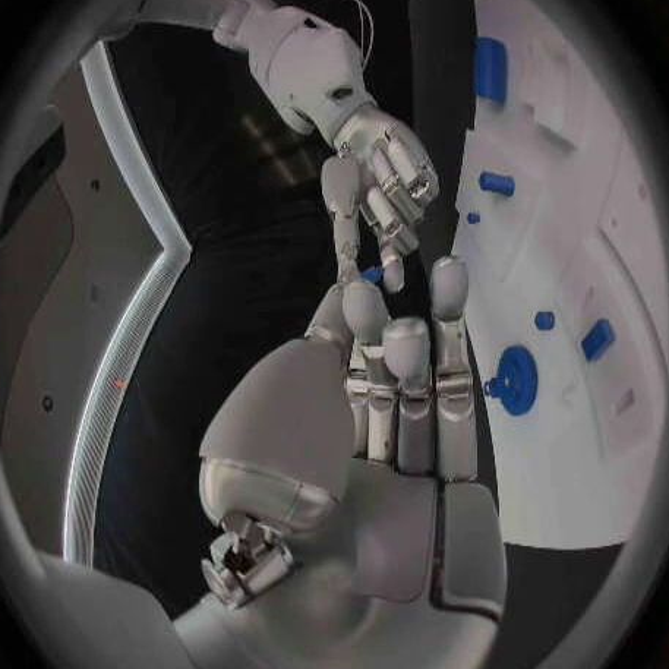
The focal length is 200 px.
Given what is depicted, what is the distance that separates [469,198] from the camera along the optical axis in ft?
0.74

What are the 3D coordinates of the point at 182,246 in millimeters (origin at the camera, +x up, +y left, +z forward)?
(529, 1119, 1142)

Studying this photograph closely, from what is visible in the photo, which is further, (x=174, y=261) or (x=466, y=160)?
(x=174, y=261)

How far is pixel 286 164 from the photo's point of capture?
32.87 inches

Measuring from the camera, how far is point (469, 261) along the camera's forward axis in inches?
10.79

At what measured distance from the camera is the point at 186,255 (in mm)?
1187

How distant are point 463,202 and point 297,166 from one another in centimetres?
86.8

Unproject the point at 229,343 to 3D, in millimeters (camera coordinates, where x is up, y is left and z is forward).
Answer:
(-29, 478, 816)

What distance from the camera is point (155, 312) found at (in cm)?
99.1

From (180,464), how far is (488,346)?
3.366 feet

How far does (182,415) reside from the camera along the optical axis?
2.313 ft

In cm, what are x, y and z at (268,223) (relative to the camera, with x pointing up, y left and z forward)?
(54.4, 39.8, 108.7)

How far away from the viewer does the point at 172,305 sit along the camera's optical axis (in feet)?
3.40

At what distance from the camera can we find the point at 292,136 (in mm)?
737

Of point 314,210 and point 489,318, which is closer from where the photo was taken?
point 489,318

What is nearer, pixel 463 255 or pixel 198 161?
pixel 463 255

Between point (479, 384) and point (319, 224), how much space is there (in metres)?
1.00

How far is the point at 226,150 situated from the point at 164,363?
98.2 centimetres

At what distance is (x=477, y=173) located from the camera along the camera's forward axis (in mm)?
187

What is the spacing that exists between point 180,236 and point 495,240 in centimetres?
168.7

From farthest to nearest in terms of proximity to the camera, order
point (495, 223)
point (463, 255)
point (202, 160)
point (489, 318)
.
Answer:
point (202, 160) → point (463, 255) → point (489, 318) → point (495, 223)

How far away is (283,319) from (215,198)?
2.693ft

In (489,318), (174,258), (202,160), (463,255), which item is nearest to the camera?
(489,318)
